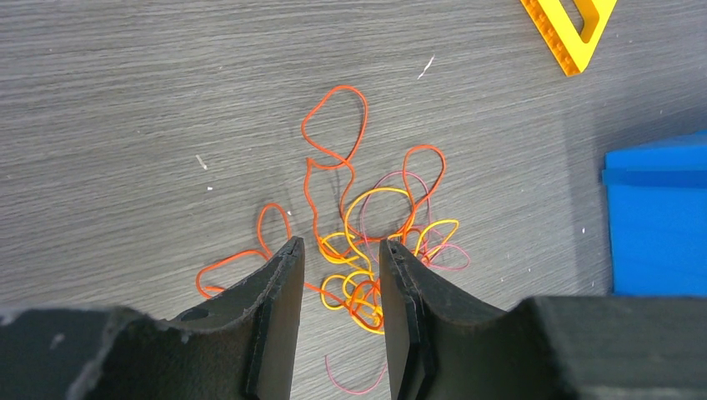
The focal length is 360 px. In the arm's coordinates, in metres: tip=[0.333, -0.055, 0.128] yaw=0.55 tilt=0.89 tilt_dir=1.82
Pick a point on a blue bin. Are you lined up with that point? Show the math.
Blue bin: at (654, 175)
Spot straight below the gripper: (291, 220)
Offset right in the image ≈ 0.323 m
Offset up in the image ≈ 0.037 m
Image right, in the arm's axes = (cos(yaw), sin(yaw)) = (cos(0.55), sin(0.55)) = (0.853, 0.523)
Image up, in the arm's axes = (-sin(yaw), cos(yaw)) = (-0.523, 0.853)
Move = offset right * image right + offset up * image up = 0.323 * (0.853, 0.523) + 0.037 * (-0.523, 0.853) = (0.256, 0.200) m
Target = tip + move = (0.333, -0.055) + (0.256, 0.200) = (0.589, 0.145) m
Length of the move = sqrt(0.256^2 + 0.200^2) = 0.325 m
Lined up (within 0.02 m)? 0.325 >= 0.02, so no
